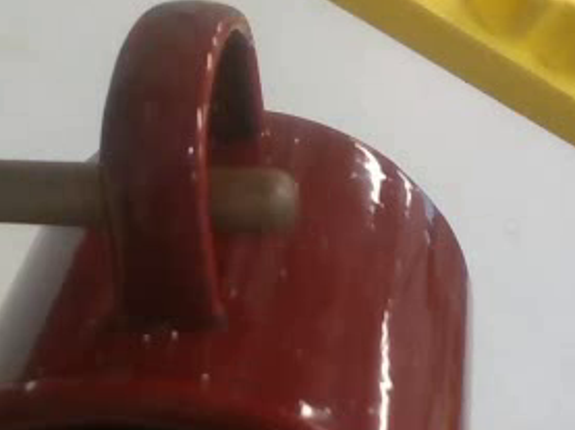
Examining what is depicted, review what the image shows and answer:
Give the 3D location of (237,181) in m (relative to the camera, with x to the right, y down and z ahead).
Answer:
(-0.007, -0.004, 0.169)

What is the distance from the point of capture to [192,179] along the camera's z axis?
0.135 metres

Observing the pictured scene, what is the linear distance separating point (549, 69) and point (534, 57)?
14 mm

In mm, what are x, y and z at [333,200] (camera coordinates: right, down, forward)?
(7, -2, 180)

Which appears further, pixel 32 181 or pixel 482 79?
pixel 482 79

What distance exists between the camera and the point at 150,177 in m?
0.135

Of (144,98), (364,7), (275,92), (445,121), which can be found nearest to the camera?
(144,98)

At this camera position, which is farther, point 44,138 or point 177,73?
point 44,138

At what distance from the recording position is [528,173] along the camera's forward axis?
589mm

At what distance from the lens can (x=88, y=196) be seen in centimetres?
18.0

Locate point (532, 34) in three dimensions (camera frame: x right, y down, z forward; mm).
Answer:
(172, -126, 910)

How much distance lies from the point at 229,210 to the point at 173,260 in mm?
28

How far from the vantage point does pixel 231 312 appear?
14.9 centimetres

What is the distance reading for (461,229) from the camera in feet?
1.726

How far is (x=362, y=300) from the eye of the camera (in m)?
0.164

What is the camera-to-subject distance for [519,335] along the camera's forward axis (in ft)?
1.618

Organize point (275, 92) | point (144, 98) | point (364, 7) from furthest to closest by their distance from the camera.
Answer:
point (364, 7), point (275, 92), point (144, 98)

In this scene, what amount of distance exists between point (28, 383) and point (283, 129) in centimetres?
6.8

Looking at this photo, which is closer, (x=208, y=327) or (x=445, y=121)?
(x=208, y=327)

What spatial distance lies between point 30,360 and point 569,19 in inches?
31.62

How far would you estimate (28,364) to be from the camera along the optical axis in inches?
5.70
